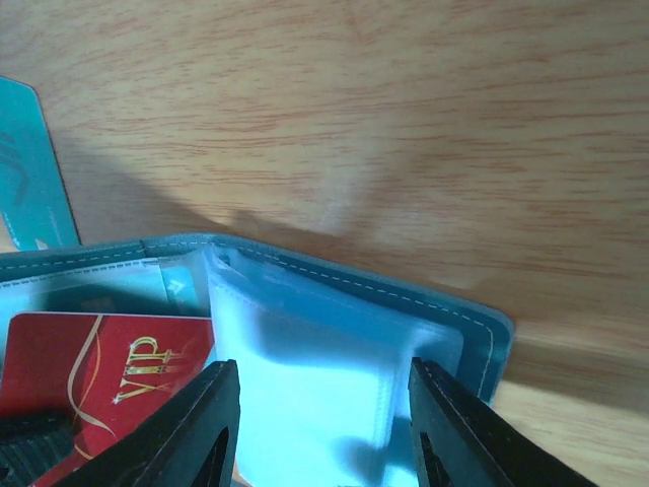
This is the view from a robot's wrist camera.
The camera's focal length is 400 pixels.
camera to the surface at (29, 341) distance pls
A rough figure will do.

11 centimeters

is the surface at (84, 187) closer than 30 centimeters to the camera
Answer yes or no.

yes

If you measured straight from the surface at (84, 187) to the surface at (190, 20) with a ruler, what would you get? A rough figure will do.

8 centimeters

